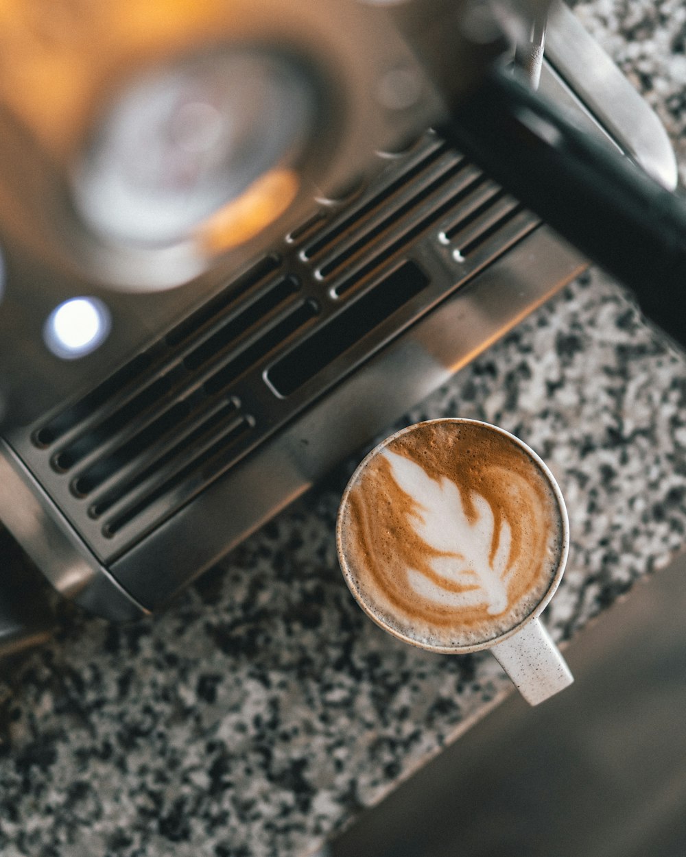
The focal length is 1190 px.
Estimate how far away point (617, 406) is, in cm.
49.5
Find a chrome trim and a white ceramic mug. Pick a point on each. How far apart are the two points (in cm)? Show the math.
Chrome trim: at (359, 408), depth ~ 44.3 cm
White ceramic mug: at (459, 547), depth ~ 44.6 cm
Offset in the image plane ~ 6.4 cm
Depth offset = 44.6 - 44.3 = 0.3 cm
Total distance = sqrt(offset in the image plane**2 + depth offset**2) = sqrt(6.4**2 + 0.3**2) = 6.4 cm
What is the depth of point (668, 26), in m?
0.501
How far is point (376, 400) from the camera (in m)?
0.443
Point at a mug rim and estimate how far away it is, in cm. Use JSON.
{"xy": [554, 578], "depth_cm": 43.9}
